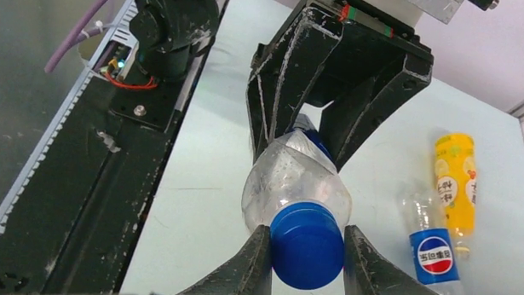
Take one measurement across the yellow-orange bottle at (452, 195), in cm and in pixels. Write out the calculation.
Actual size ~ 5.3 cm
Edge pixels: (440, 195), (475, 195)
Size in the image = 475 - 440 = 35 px
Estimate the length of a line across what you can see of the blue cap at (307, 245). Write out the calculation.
Actual size ~ 3.3 cm
Edge pixels: (306, 202), (308, 289)
Size in the image = sqrt((308 - 306)**2 + (289 - 202)**2) = 87 px
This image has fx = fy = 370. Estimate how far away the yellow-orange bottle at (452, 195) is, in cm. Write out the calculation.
Depth = focal length * actual size / size in the image = 370 * 5.3 / 35 = 56.0 cm
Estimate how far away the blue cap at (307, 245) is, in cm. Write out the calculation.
Depth = focal length * actual size / size in the image = 370 * 3.3 / 87 = 14.0 cm
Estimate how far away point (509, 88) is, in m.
0.849
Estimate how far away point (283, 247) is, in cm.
13.3
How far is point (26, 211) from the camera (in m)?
0.376
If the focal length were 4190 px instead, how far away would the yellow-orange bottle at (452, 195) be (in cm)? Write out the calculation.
Depth = focal length * actual size / size in the image = 4190 * 5.3 / 35 = 634.5 cm
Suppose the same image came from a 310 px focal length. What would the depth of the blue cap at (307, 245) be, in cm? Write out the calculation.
Depth = focal length * actual size / size in the image = 310 * 3.3 / 87 = 11.8 cm
